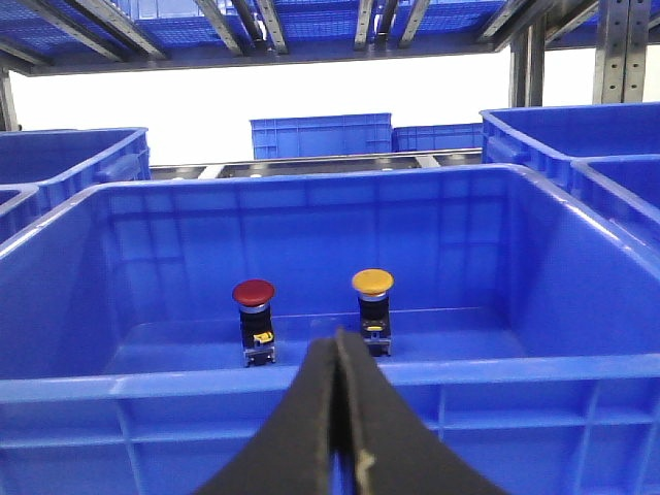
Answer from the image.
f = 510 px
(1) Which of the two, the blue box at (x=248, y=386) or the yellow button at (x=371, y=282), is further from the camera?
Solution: Of the blue box at (x=248, y=386) and the yellow button at (x=371, y=282), the camera is farther from the yellow button.
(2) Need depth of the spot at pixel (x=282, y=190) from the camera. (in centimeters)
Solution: From the lens, the spot at pixel (x=282, y=190) is about 50.3 cm away.
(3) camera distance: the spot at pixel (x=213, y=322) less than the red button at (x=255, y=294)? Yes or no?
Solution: No
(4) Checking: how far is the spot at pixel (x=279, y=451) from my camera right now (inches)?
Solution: Seen from the camera, the spot at pixel (x=279, y=451) lies at a depth of 2.8 in.
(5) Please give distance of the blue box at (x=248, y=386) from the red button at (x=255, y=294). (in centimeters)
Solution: The 3D distance between the blue box at (x=248, y=386) and the red button at (x=255, y=294) comes to 25.4 cm.
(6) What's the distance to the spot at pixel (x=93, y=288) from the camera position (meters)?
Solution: Looking through the camera, the spot at pixel (x=93, y=288) is about 0.477 m away.
